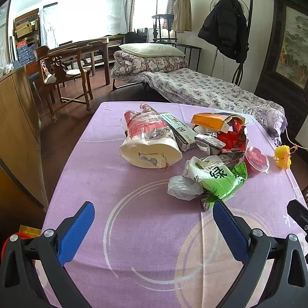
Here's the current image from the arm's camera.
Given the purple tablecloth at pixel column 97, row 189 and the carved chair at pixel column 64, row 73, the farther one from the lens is the carved chair.
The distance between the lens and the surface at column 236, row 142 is 0.206 m.
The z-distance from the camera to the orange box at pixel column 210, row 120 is 0.238 m.
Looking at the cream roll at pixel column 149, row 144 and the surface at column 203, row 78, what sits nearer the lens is the cream roll at pixel column 149, row 144.
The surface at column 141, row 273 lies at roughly 0.119 m from the camera.
